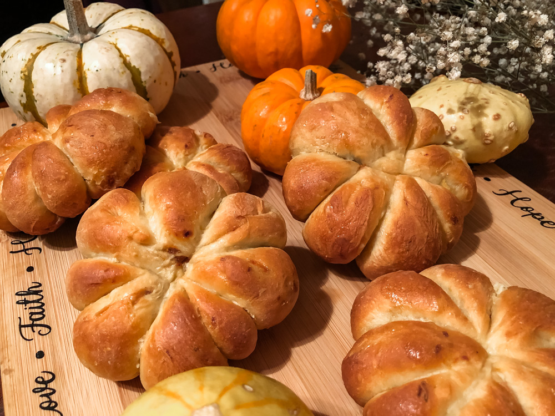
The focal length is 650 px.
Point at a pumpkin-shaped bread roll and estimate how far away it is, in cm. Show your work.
Position in the image: (178, 276)
Edges: (73, 339), (279, 214)
Apparent span = sqrt((279 - 73)**2 + (339 - 214)**2) = 241 px
True span ~ 10.0 cm
Distance = focal length * true span / apparent span = 650 * 10.0 / 241 = 27.0 cm
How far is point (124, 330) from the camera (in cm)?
25.6
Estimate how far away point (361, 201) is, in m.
0.287
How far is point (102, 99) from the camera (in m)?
0.319
